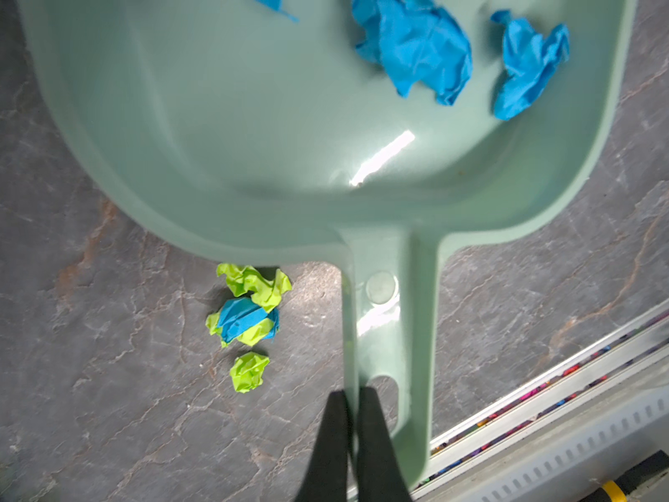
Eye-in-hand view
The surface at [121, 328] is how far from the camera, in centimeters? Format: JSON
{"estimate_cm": 16.4}
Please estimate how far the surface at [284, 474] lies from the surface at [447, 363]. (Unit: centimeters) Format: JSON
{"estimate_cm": 15.3}
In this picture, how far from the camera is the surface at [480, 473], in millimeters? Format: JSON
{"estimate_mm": 252}
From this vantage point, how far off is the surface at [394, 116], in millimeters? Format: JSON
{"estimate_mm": 105}
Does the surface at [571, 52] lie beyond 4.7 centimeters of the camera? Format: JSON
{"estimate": true}
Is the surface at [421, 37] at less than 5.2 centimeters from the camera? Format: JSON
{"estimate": false}
